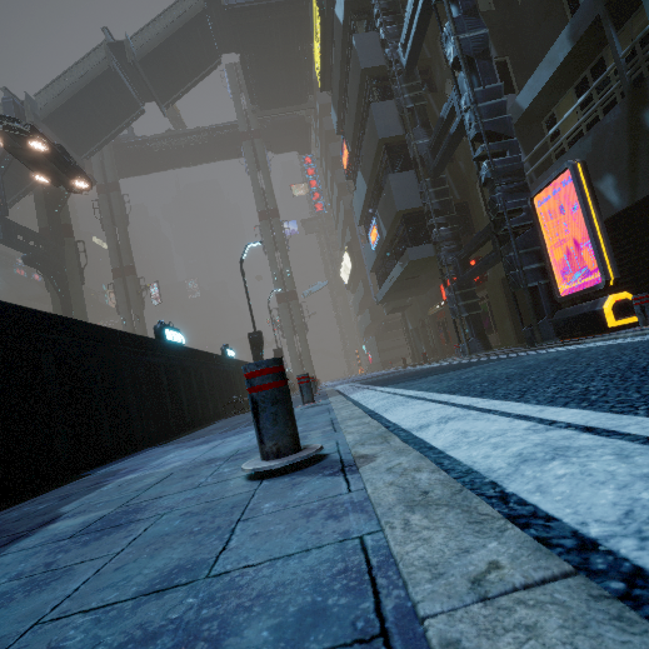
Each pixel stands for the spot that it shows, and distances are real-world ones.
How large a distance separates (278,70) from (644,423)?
3946 centimetres

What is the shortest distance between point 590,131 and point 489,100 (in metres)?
2.51

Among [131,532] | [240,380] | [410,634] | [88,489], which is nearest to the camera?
[410,634]

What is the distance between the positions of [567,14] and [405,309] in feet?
64.9

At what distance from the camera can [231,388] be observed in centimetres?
1345

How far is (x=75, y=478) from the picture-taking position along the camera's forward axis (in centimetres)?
445

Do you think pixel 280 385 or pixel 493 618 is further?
pixel 280 385

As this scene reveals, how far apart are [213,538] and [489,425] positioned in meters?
1.40

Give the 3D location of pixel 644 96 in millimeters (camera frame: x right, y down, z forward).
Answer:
(6211, -4387, 7502)

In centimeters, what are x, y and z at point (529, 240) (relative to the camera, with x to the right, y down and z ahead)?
(495, -199, 938)

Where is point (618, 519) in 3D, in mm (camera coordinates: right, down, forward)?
(651, 433, 828)

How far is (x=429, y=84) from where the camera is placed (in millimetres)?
16697

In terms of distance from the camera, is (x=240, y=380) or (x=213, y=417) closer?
(x=213, y=417)

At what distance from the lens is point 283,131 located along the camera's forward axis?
155 ft

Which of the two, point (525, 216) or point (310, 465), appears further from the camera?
point (525, 216)

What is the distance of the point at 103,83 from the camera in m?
28.1

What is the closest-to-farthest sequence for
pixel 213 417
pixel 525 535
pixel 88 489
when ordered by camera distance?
pixel 525 535, pixel 88 489, pixel 213 417

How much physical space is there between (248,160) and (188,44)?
14668 mm

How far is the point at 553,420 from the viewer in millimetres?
1760

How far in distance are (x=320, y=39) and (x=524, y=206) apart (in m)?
18.2

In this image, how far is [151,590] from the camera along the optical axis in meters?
1.03

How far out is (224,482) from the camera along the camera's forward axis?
2.22 m

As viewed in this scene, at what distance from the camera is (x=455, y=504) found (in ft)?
3.37
